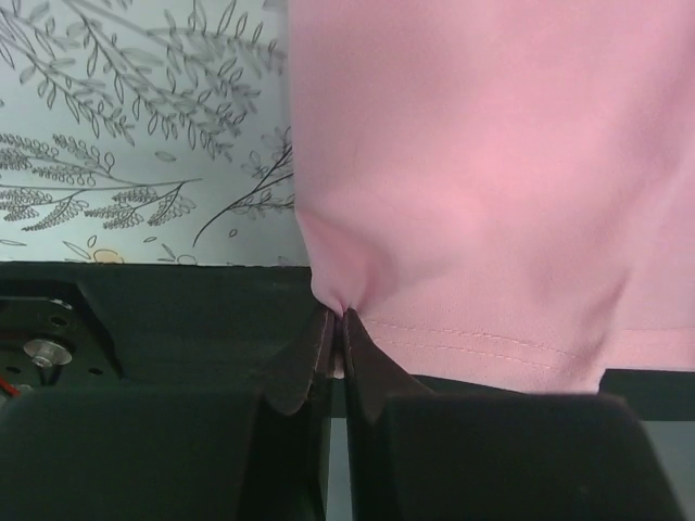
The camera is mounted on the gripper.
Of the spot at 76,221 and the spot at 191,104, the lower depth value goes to the spot at 191,104.
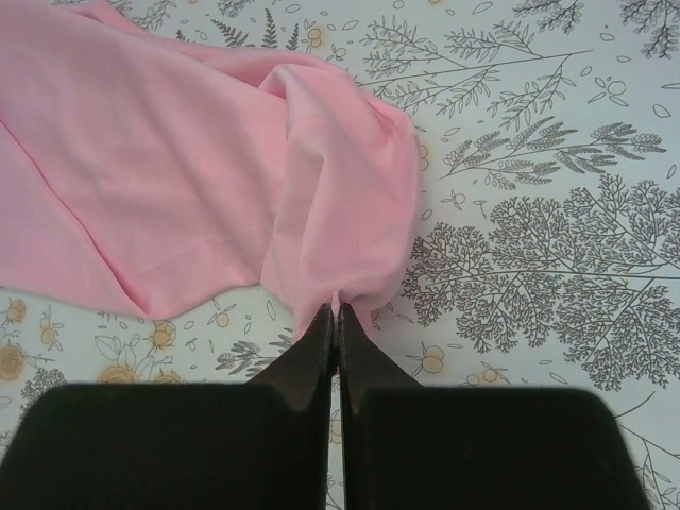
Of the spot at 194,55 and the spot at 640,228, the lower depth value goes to the spot at 640,228.
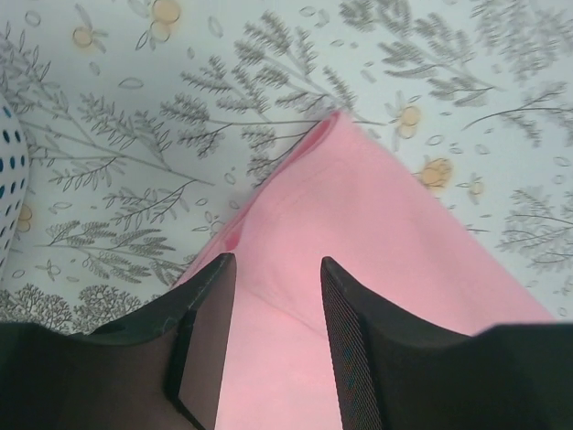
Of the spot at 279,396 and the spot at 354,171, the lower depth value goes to the spot at 354,171.
